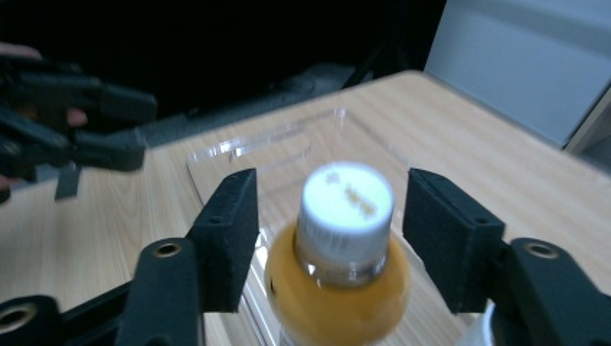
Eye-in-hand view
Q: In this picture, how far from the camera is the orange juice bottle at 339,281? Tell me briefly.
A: 11.8 centimetres from the camera.
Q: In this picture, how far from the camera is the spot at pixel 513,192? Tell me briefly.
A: 33.1 centimetres from the camera.
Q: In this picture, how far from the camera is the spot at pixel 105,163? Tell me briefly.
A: 20.4 centimetres from the camera.
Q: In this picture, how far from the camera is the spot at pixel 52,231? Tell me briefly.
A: 29.7 centimetres from the camera.
